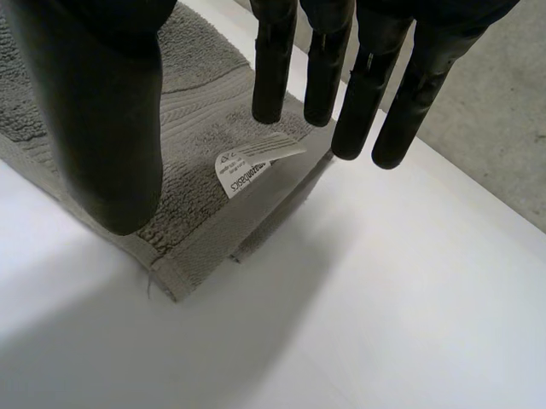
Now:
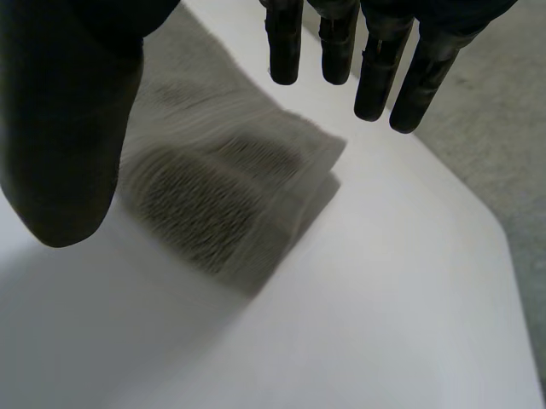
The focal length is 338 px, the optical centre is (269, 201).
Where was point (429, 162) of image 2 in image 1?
[518, 222]
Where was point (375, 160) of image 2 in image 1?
[472, 223]
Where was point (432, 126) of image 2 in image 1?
[512, 184]
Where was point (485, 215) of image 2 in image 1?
out of view
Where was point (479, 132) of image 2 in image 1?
out of view
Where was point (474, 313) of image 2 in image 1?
out of view
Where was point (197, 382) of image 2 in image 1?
out of view
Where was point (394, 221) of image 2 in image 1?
[516, 290]
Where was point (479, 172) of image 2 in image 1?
out of view
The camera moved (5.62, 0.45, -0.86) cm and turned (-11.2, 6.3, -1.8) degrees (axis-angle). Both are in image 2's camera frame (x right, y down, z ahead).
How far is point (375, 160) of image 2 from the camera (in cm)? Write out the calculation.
In image 1: (472, 223)
Lens distortion: small
Corrected for the turn = (472, 223) rotated by (11.2, -6.3, 1.8) degrees = (425, 163)
Disparity in x = 425 - 375 = 50 px
Pixels from centre = 425 - 269 = 156 px
Depth = (focal length * move right - pixels from centre * move ahead) / disparity = (338 * 5.62 - 156 * (-0.86)) / 50 = (1899.56 - (-134.16)) / 50 = 2033.72 / 50 = 40.7 cm
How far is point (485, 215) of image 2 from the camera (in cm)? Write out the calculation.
In image 1: out of view, so can't triangulate
Depth ≈ 55.8 cm
